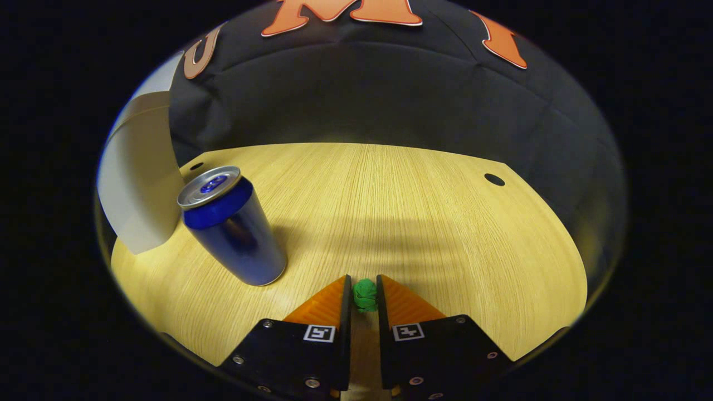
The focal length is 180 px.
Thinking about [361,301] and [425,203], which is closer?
[361,301]

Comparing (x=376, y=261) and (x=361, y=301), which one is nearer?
(x=361, y=301)

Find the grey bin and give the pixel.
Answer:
[136,178]

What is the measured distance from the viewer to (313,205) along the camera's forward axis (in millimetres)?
236

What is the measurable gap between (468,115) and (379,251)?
405 mm

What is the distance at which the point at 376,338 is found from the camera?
0.341ft

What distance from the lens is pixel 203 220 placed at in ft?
0.246

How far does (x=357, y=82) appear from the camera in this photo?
0.946 ft

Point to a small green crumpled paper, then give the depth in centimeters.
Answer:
[365,294], 12.2 centimeters

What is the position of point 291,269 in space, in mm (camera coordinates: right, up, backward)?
(-65, -72, -157)

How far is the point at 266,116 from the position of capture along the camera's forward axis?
35.9 centimetres

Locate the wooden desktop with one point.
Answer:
(390, 200)

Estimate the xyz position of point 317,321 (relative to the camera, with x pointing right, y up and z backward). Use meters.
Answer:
(-0.021, -0.072, -0.077)

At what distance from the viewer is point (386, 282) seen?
0.127m

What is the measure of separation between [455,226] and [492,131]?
1.163ft

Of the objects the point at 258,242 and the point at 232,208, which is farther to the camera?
the point at 258,242

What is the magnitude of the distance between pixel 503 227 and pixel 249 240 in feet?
1.027

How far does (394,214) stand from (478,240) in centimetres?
12.0

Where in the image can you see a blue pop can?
[233, 225]

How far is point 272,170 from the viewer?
316 millimetres

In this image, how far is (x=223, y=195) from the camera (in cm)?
8.4
